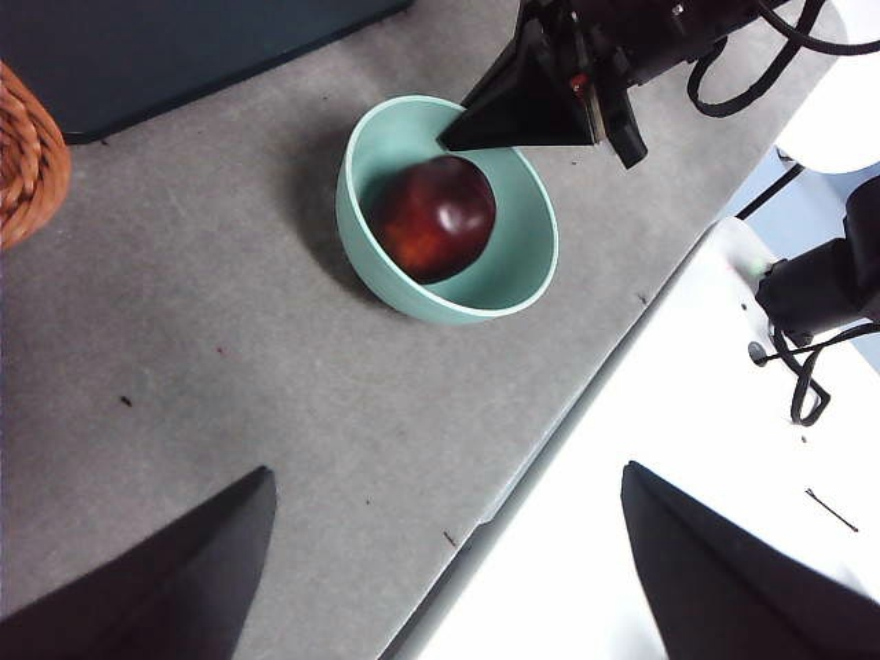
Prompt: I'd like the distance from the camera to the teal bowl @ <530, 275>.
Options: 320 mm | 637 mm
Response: 320 mm

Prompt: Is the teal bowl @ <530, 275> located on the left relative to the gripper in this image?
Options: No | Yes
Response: No

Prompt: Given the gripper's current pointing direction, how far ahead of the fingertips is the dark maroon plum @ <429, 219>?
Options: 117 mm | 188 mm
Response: 188 mm

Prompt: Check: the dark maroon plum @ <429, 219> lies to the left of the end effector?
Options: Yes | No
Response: Yes

